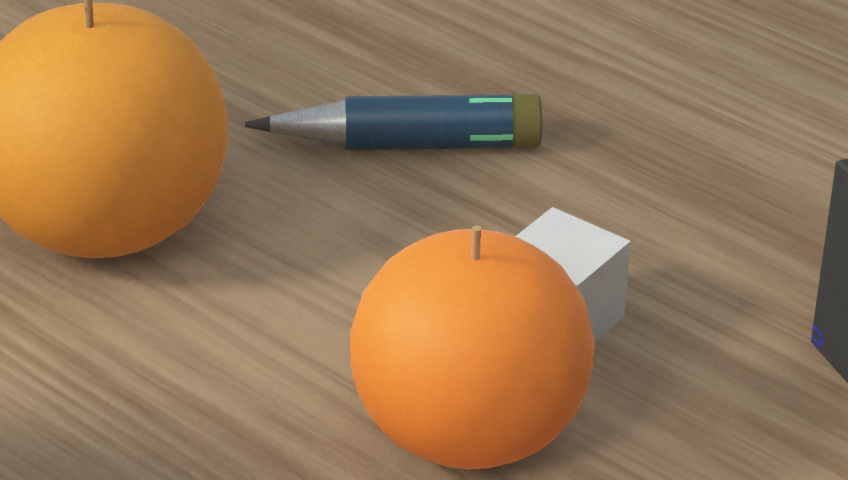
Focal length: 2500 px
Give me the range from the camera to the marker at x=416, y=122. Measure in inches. 33.1 in.
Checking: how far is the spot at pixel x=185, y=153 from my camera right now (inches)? 30.1 in.
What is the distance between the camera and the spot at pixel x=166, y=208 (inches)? 30.3 in.
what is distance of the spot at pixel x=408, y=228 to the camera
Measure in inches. 32.1 in.
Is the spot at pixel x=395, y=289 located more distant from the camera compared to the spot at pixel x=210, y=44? Nope.
